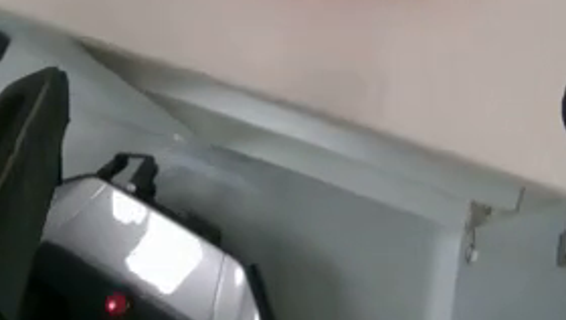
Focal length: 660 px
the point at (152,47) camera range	0.272 m
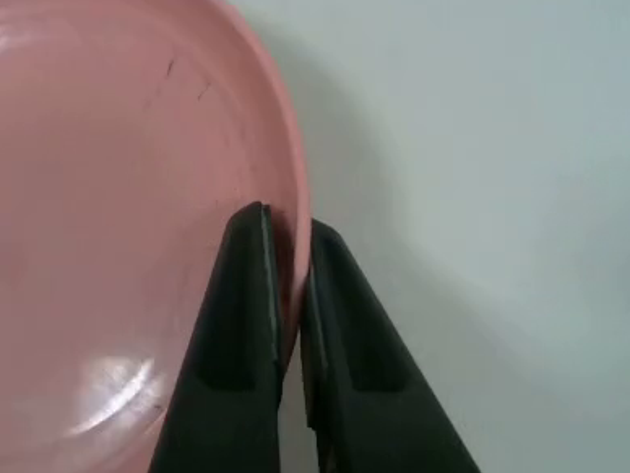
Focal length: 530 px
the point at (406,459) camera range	0.074 m
